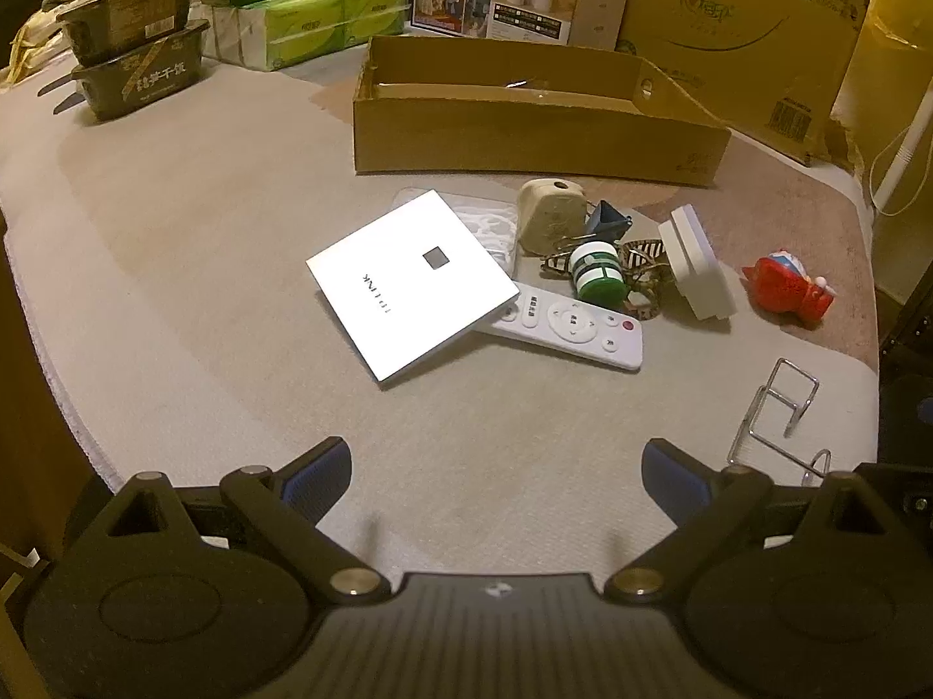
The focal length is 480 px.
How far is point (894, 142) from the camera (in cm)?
76.7
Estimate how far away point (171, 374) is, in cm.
22.1
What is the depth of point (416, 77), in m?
0.504
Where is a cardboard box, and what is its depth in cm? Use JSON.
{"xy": [433, 104], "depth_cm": 33.1}
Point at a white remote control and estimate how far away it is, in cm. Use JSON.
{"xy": [541, 317], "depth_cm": 27.1}
